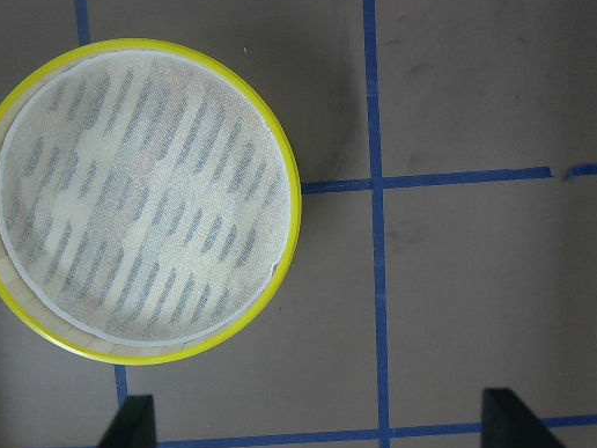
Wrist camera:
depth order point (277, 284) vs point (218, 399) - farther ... Point (218, 399)
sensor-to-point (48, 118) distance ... 37.2 centimeters
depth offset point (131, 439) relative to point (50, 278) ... -27.2 centimeters
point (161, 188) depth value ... 39.0 centimeters
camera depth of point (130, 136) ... 38.1 centimeters
